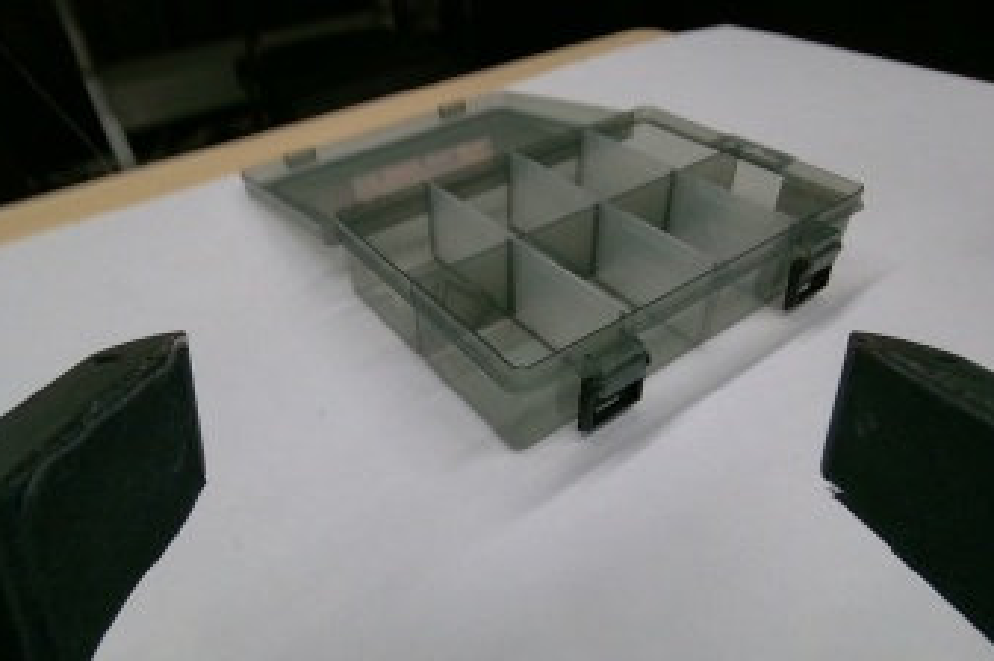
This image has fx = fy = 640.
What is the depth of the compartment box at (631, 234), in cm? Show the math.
Real size ≈ 21.8 cm
Edges: (376, 311), (831, 174)
Apparent size = √((831 − 376)² + (311 − 174)²) = 475 px
Distance = focal length × real size ÷ apparent size = 640 × 21.8 ÷ 475 = 29.4 cm
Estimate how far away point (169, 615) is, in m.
0.187
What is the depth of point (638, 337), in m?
0.235
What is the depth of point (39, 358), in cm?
27.5
